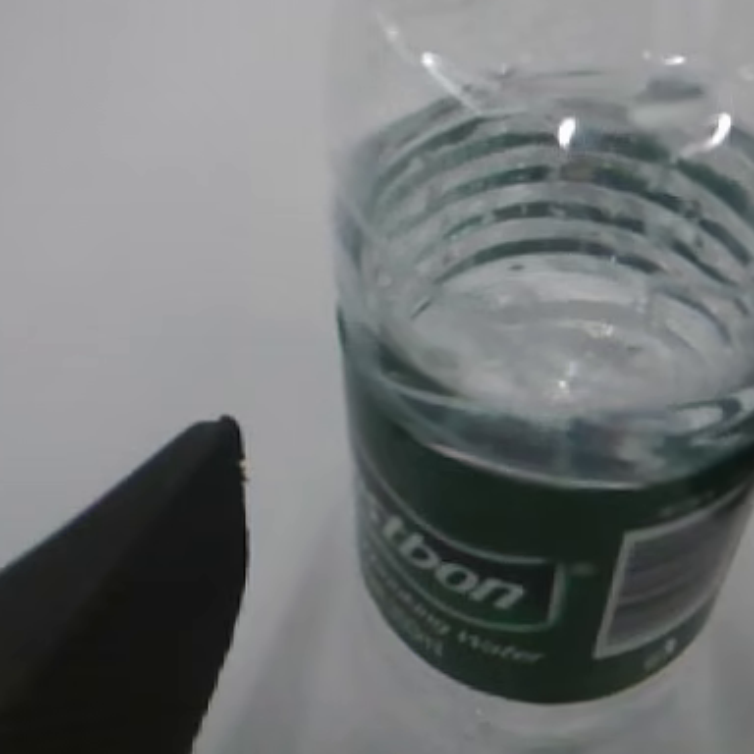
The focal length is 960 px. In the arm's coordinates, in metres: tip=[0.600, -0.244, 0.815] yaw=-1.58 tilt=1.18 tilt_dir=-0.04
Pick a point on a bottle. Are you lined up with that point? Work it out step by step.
Bottle: pixel (621, 28)
Going straight down, the gripper lands at: (473, 643)
Error right in the picture ≈ 0.051 m
Error up in the picture ≈ 0.218 m
Picture right, in the arm's axes = (cos(yaw), sin(yaw)) = (cos(-1.58), sin(-1.58)) = (-0.009, -1.000)
Picture up, in the arm's axes = (-sin(yaw), cos(yaw)) = (1.000, -0.009)
Move = error right · picture right + error up · picture up = 0.051 · (-0.009, -1.000) + 0.218 · (1.000, -0.009) = (0.218, -0.053) m
Goal = tip + move = (0.600, -0.244) + (0.218, -0.053) = (0.818, -0.297) m
Distance to move = √(0.218² + (-0.053)²) = 0.224 m
Lined up (within 0.02 m)? 0.224 ≥ 0.02, so no
